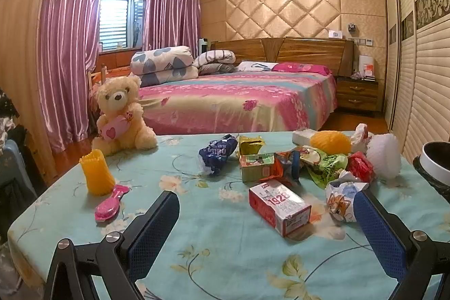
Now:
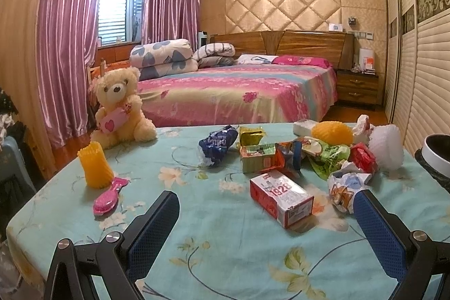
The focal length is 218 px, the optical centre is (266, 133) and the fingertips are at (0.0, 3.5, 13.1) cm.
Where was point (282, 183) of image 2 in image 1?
[281, 192]
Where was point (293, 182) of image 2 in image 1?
[291, 191]
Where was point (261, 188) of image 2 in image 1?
[259, 197]
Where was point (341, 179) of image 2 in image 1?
[339, 188]
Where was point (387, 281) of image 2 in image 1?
[384, 286]
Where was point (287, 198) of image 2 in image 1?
[285, 207]
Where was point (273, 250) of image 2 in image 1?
[271, 257]
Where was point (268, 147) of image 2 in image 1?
[267, 156]
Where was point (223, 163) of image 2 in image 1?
[223, 172]
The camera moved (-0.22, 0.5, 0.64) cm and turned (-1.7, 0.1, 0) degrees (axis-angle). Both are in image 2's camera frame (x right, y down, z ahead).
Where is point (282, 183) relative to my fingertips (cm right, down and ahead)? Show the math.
Same point in image 1: (281, 192)
Lens distortion: small
Without the rotation = (281, 192) rotated by (1.7, -0.1, 0) degrees = (281, 185)
Shift in y = 185 − 183 = 2 px, too small to triangulate
Depth ≈ 28.6 cm
Right of the camera = (x − centre x) × depth ÷ focal length = (282 − 266) × 28.6 ÷ 218 = 2.1 cm
Down from the camera = (y − centre y) × depth ÷ focal length = (183 − 133) × 28.6 ÷ 218 = 6.6 cm
From the fingertips = (right, down, depth) − fingertips = (2.1, 6.6, 28.6) − (0.0, 3.5, 13.1) = (2.1, 3.1, 15.5) cm
Between the fingers? no
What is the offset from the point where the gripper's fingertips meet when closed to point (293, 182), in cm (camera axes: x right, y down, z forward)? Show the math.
Same point in image 1: (291, 191)
Lens distortion: small
Without the rotation = (291, 191) rotated by (1.7, -0.1, 0) degrees = (290, 184)
Shift in x = 290 − 293 = -3 px, too small to triangulate
Depth ≈ 28.5 cm
Right of the camera ≈ 3.5 cm
Down from the camera ≈ 6.6 cm
From the fingertips = (right, down, depth) − fingertips = (3.5, 6.6, 28.5) − (0.0, 3.5, 13.1) = (3.5, 3.1, 15.4) cm
Between the fingers? no
